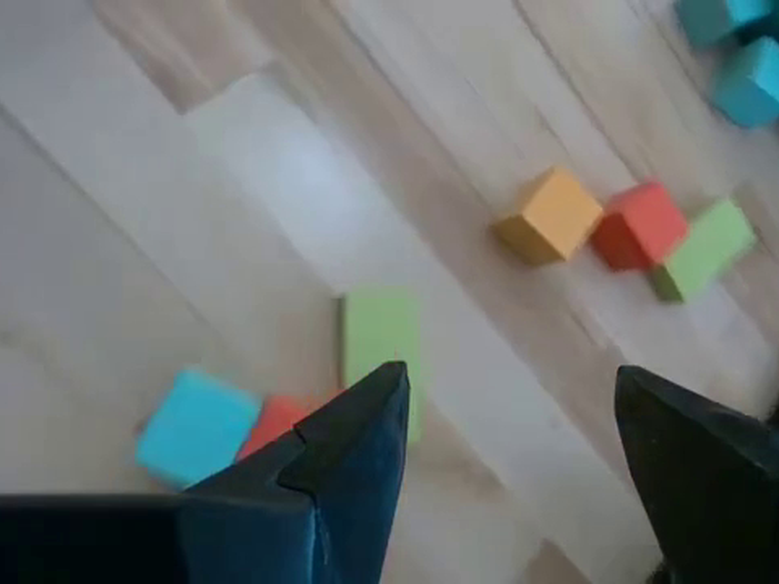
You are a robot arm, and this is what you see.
Suppose I flip the picture like a mirror. Where does the teal cube located at (x=189, y=425) land relative to the green bar: left or right?
Answer:
right
Which word wrongly describes where the red cube located at (x=638, y=226) is relative to the green bar, right or left?
Answer:
left
When adding a border on one side to centre the orange cube located at (x=552, y=214), which side gets the border, left or right?
Answer:
right
If the gripper's shell got scuffed by the red cube located at (x=638, y=226), which side, right or left in the camera's view, would the scuff least likely be on?
Answer:
left
Which direction, right or left, do you sweep the teal cube located at (x=189, y=425) to get it closer to the gripper, as the camera sees it?
Answer:
right
If the robot must leave behind whichever item appears nearer the bottom of the photo, which of the red cube located at (x=638, y=226) or the green bar does it take?
Answer:
the red cube
